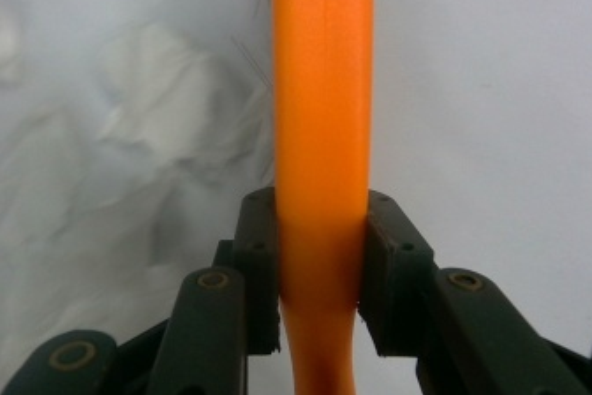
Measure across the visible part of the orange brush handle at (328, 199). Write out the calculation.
Real size: about 2.0 cm
Endpoints: (277, 199), (365, 199)
Apparent size = 365 - 277 = 88 px
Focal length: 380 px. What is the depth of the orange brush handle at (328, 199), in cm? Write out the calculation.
Distance from the camera = focal length * real size / apparent size = 380 * 2.0 / 88 = 8.6 cm
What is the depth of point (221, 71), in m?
0.150
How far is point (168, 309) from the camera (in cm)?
14.9
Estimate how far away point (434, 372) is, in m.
0.071
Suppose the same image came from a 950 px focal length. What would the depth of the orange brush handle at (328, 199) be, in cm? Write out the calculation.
Distance from the camera = focal length * real size / apparent size = 950 * 2.0 / 88 = 21.6 cm
